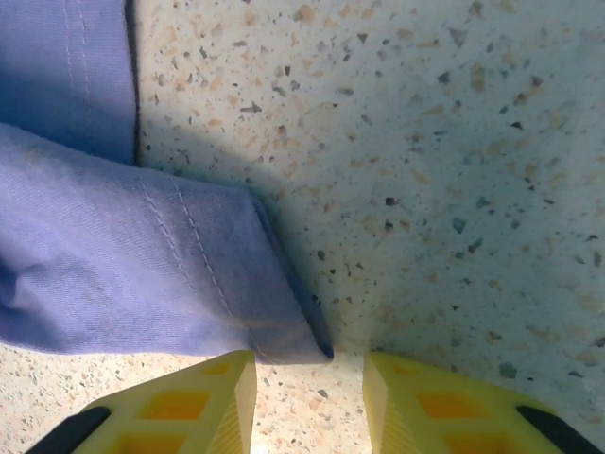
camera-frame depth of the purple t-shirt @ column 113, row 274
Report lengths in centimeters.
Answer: 11.3 centimeters
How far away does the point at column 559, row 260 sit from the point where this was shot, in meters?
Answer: 0.068 meters
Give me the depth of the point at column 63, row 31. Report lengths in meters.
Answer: 0.100 meters
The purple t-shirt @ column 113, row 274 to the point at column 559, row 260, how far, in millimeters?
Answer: 116 millimeters
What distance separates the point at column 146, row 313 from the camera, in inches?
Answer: 4.6 inches
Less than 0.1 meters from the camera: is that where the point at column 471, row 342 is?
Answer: Yes
